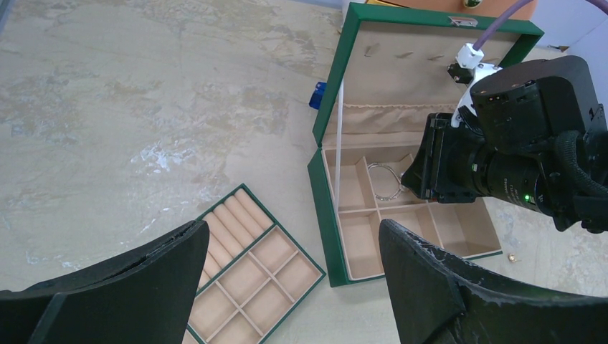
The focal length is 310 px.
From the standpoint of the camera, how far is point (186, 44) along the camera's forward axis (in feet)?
1.58

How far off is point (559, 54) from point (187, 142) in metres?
0.89

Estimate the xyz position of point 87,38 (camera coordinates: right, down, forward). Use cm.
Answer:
(-32.1, -19.9, 44.3)

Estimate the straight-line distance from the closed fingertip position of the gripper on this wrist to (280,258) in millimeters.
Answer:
257

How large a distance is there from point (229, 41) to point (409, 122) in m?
0.32

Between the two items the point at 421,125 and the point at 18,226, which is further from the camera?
the point at 421,125

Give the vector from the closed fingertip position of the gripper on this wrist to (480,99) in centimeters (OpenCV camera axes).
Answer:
(13.9, -8.3, 8.6)

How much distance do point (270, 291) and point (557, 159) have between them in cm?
31.3

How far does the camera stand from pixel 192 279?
0.413 feet

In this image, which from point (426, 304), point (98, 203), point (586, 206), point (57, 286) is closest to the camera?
point (57, 286)

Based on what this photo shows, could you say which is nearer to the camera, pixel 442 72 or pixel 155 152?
pixel 442 72

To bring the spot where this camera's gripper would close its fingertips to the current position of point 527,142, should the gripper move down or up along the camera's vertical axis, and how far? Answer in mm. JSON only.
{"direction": "up", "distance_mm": 49}

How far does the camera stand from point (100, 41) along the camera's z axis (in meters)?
0.45

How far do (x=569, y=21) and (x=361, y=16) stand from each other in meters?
0.72

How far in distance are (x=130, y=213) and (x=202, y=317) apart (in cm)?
14.9

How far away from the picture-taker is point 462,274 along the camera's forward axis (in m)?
0.08

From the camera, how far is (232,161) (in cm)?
42.5

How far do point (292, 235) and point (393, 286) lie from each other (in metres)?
0.29

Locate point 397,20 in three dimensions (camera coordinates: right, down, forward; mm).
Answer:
(82, -143, 284)

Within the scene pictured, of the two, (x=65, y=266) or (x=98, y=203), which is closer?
(x=65, y=266)

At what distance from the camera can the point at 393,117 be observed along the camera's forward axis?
1.330ft

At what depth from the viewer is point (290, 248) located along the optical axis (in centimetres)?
39.8

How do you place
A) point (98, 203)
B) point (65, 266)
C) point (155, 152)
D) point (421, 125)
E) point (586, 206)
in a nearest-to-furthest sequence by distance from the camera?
point (586, 206) < point (65, 266) < point (98, 203) < point (155, 152) < point (421, 125)

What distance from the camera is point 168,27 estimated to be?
486 mm

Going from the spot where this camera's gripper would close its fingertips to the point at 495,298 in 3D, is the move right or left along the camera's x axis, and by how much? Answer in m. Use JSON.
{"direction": "right", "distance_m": 0.044}

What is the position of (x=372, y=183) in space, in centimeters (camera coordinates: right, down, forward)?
(9.5, 1.3, 45.9)

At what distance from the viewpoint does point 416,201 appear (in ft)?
1.52
